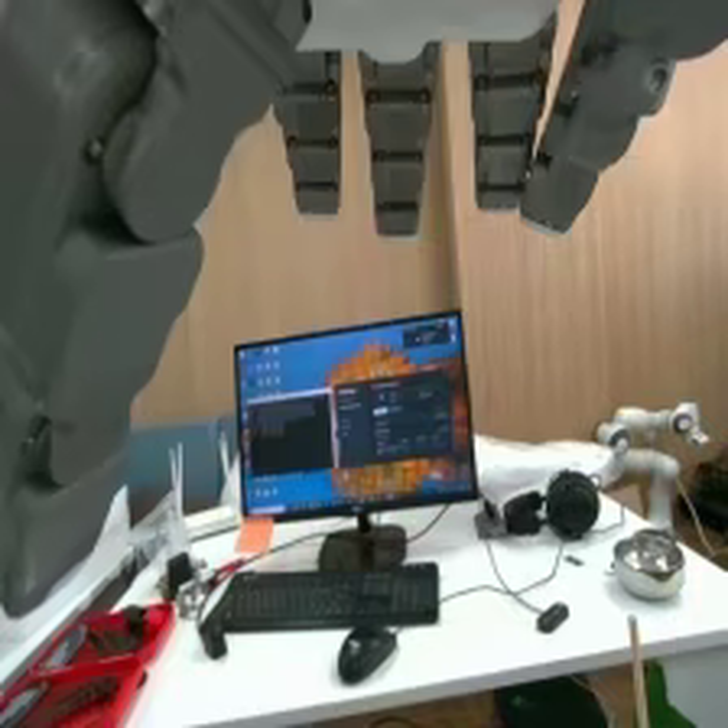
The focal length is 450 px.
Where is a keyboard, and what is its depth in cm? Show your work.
Location: (404, 596)
Edges: (215, 605), (436, 593)
Span in pixels = √((436 − 215)² + (605 − 593)²) = 221 px
Real span ≈ 43.7 cm
Depth = focal length × real span ÷ span in pixels = 450 × 43.7 ÷ 221 = 89.0 cm
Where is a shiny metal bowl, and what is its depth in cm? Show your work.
Location: (651, 563)
Edges: (650, 531), (650, 599)
Span in pixels = 599 − 531 = 68 px
Real span ≈ 11.4 cm
Depth = focal length × real span ÷ span in pixels = 450 × 11.4 ÷ 68 = 75.4 cm
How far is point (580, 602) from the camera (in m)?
0.764
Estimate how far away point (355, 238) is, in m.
2.724
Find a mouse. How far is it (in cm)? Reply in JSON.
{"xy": [365, 651], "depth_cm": 68.1}
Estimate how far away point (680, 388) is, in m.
2.695
